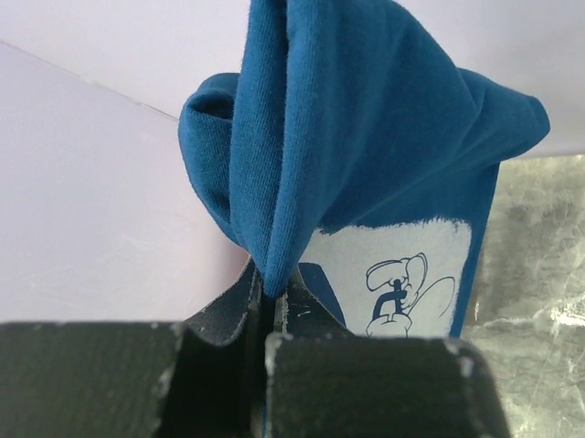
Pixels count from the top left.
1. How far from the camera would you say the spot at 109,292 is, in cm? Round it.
Looks like 39 centimetres.
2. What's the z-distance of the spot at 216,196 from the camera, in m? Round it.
It's 0.12 metres away.
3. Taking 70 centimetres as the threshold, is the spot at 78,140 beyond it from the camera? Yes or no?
no
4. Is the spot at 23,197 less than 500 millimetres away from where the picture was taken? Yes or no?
yes
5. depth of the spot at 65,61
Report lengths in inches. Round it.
About 13 inches.
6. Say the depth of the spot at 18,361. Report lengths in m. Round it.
It's about 0.03 metres away.
